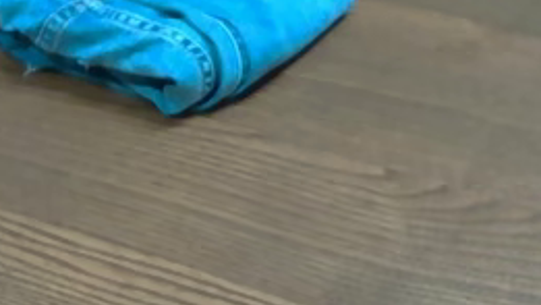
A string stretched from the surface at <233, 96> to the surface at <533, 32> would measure 29.9 cm.
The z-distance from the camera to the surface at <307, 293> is 32.3 cm.
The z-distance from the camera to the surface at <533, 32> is 58.1 cm.
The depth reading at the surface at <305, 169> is 40.3 cm.
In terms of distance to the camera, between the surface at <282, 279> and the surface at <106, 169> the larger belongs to the surface at <106, 169>.
